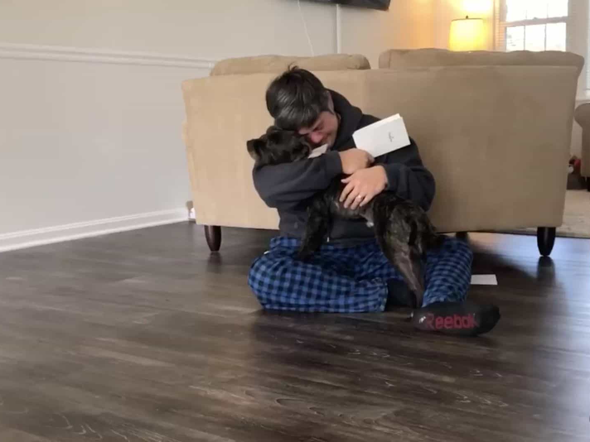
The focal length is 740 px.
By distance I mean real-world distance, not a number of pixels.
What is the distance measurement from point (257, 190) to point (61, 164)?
5.79 ft

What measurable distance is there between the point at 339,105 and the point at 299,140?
0.22 m

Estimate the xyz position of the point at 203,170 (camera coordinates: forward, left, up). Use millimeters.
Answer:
(2942, 364, 201)

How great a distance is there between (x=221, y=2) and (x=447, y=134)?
7.33ft

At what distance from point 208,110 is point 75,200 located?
3.52 ft

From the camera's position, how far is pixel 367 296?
200 cm

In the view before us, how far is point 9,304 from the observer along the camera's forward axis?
88.2 inches

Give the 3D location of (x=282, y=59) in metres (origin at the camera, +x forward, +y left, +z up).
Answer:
(2.79, 0.05, 0.61)

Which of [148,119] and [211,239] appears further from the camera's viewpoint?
[148,119]

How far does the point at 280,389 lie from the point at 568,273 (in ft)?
4.52

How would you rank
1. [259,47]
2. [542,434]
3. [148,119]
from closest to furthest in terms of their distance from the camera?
[542,434] → [148,119] → [259,47]

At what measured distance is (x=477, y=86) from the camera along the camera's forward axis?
2507 mm

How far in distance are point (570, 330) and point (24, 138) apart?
8.29 ft

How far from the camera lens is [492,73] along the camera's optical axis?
2.51m

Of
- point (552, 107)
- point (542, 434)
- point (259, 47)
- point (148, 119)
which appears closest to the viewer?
point (542, 434)

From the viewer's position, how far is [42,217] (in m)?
3.44

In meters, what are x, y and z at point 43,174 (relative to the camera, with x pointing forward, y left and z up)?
(3.44, 1.17, 0.21)

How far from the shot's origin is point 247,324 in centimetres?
192

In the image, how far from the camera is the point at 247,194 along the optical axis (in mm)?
2816

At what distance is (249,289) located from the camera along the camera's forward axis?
2323mm

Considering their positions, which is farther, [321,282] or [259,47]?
[259,47]

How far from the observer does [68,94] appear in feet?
11.5
